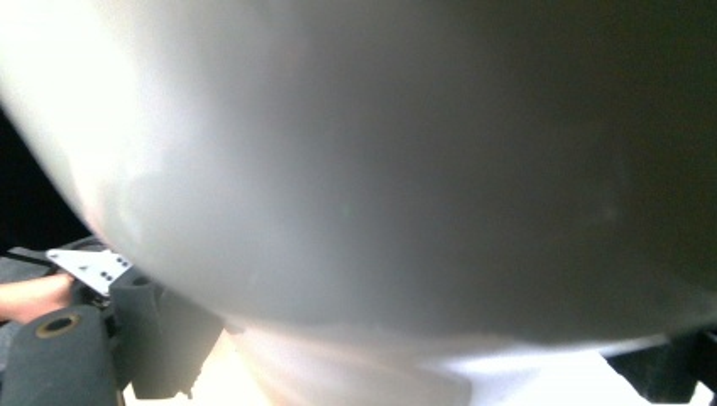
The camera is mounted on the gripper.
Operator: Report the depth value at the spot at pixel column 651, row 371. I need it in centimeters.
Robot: 7.0 cm
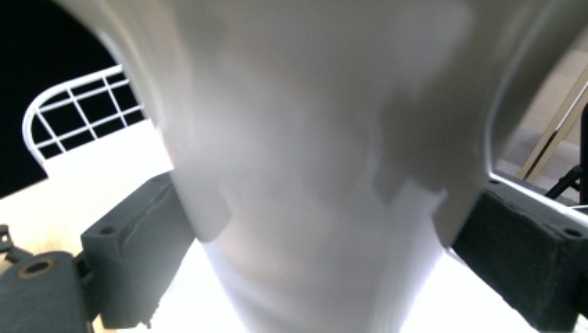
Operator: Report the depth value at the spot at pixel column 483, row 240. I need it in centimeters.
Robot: 7.9 cm
